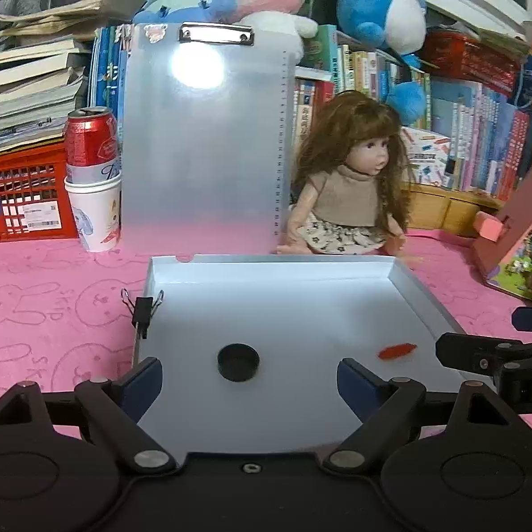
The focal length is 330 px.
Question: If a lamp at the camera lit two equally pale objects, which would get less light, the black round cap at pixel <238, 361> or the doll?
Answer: The doll.

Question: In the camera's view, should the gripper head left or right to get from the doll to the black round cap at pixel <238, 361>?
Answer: Left.

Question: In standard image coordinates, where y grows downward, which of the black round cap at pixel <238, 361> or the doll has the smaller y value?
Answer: The doll.

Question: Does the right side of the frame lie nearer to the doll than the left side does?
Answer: Yes.

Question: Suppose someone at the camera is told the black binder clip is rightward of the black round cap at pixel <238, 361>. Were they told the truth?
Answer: No.

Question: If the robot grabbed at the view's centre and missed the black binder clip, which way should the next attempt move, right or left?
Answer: Left.

